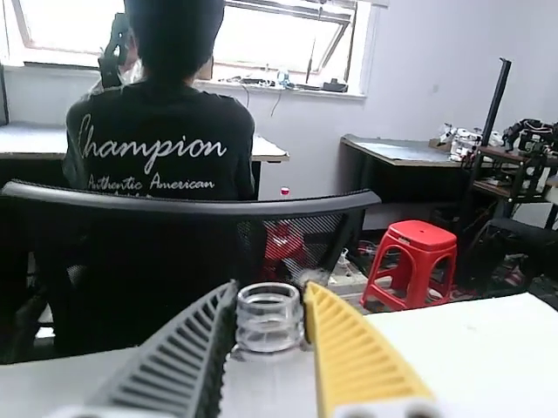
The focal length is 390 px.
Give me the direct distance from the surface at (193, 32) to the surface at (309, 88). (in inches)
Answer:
56.1 inches
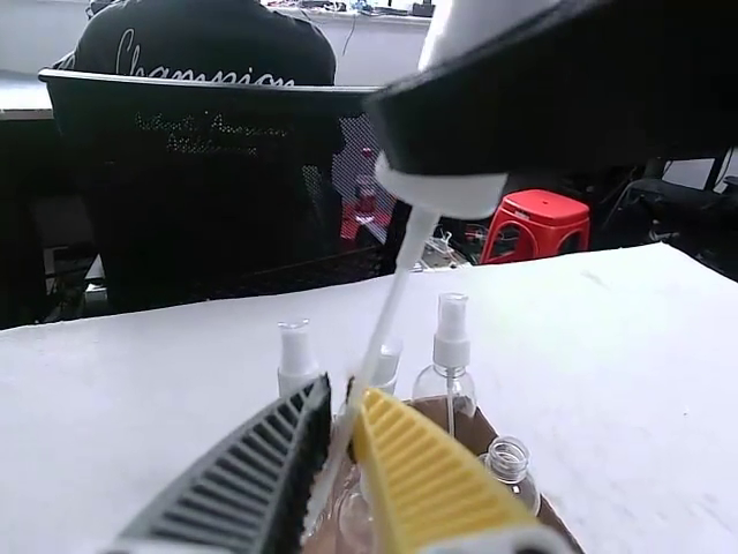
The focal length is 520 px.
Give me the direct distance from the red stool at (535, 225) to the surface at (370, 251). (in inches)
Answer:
42.7 inches
